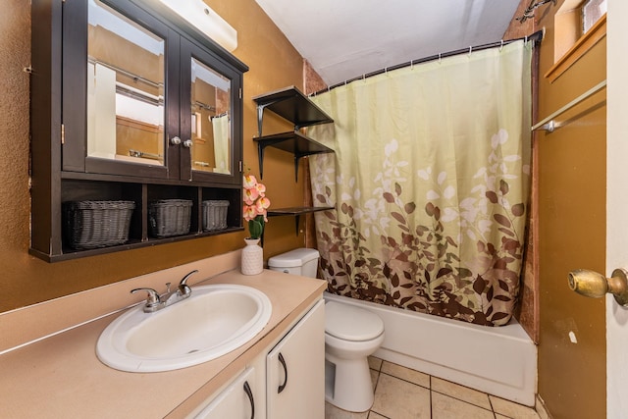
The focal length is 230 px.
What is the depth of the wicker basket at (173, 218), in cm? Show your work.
Edges: (148, 218), (191, 218)
Physical size: about 15.0 cm
Size in the image = 191 - 148 = 43 px
Distance from the camera = focal length * physical size / size in the image = 230 * 15.0 / 43 = 80.2 cm
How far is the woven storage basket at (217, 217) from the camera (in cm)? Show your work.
Edges: (215, 199), (215, 231)
Physical size: about 13.2 cm
Size in the image = 231 - 199 = 32 px
Distance from the camera = focal length * physical size / size in the image = 230 * 13.2 / 32 = 94.9 cm
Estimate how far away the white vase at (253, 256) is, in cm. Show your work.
Edges: (251, 238), (251, 275)
Physical size: about 19.2 cm
Size in the image = 275 - 238 = 37 px
Distance from the camera = focal length * physical size / size in the image = 230 * 19.2 / 37 = 119.4 cm
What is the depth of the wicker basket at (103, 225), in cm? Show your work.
Edges: (63, 225), (130, 225)
Physical size: about 18.2 cm
Size in the image = 130 - 63 = 67 px
Distance from the camera = focal length * physical size / size in the image = 230 * 18.2 / 67 = 62.5 cm
